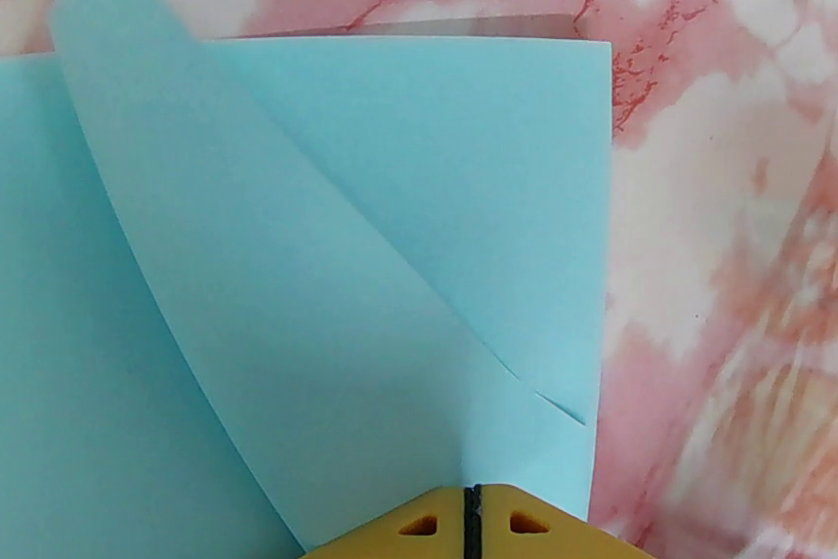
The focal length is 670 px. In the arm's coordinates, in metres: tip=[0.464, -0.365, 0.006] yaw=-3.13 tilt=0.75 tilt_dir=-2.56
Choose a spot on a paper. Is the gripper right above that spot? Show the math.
Paper: pixel (253, 271)
Where the gripper would land: (433, 492)
Error right in the picture ≈ -0.027 m
Error up in the picture ≈ 0.038 m
Picture right, in the arm's axes = (cos(yaw), sin(yaw)) = (cos(-3.13), sin(-3.13)) = (-1.000, -0.012)
Picture up, in the arm's axes = (-sin(yaw), cos(yaw)) = (0.012, -1.000)
Move = error right * picture right + error up * picture up = -0.027 * (-1.000, -0.012) + 0.038 * (0.012, -1.000) = (0.027, -0.038) m
Goal = tip + move = (0.464, -0.365) + (0.027, -0.038) = (0.491, -0.403) m
Length of the move = sqrt(0.027^2 + (-0.038)^2) = 0.047 m
Lined up (within 0.02 m)? 0.047 >= 0.02, so no
